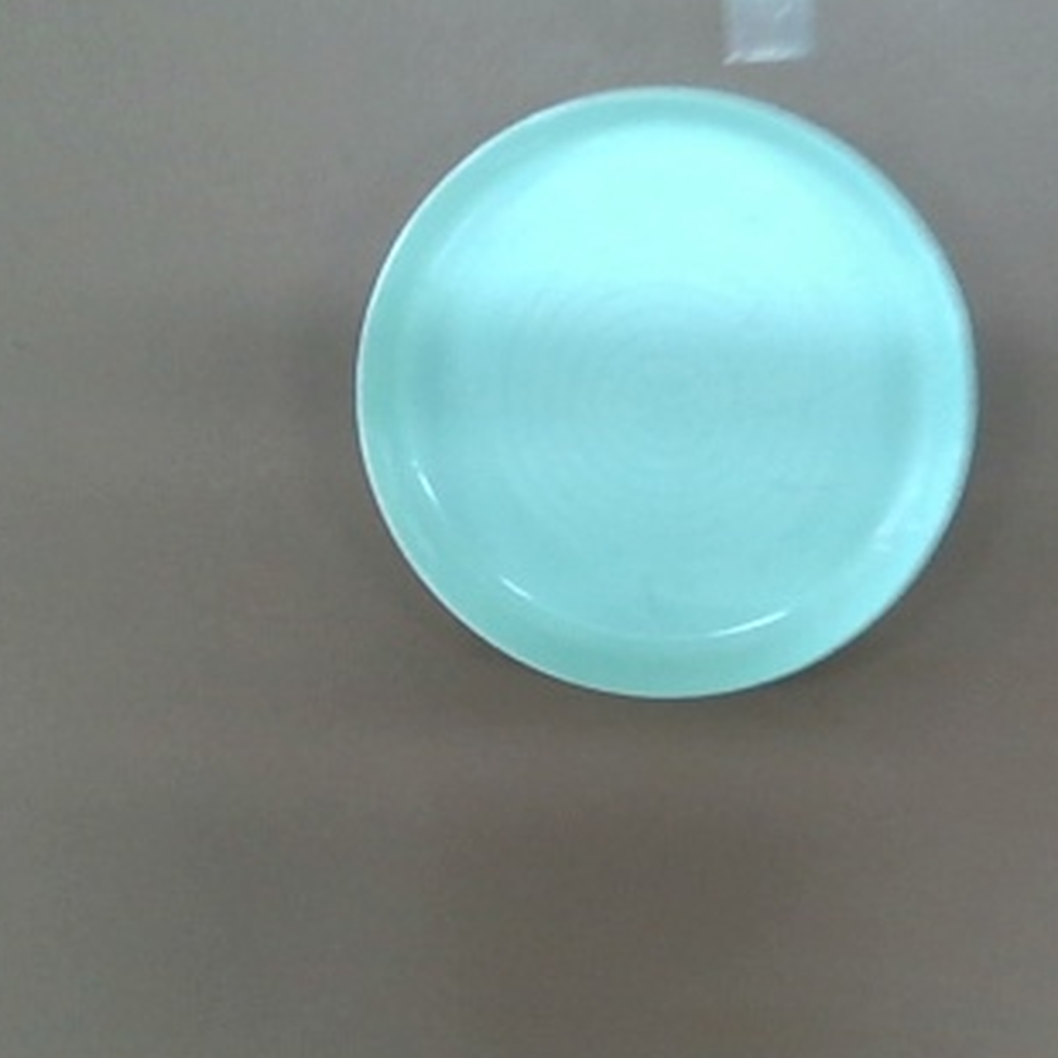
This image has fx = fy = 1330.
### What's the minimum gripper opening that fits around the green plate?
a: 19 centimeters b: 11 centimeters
a

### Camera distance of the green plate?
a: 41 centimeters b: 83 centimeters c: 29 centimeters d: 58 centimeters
a

